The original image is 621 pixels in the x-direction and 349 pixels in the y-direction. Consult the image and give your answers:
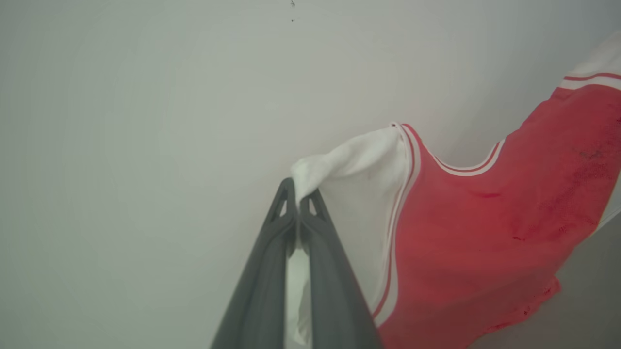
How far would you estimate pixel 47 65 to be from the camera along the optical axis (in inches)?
8.29

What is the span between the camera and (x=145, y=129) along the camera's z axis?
0.817 ft

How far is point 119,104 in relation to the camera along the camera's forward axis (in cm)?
23.5

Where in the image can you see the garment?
[485, 242]

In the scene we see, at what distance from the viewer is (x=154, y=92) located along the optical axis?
0.793 feet

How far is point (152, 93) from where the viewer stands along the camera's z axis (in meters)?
0.24
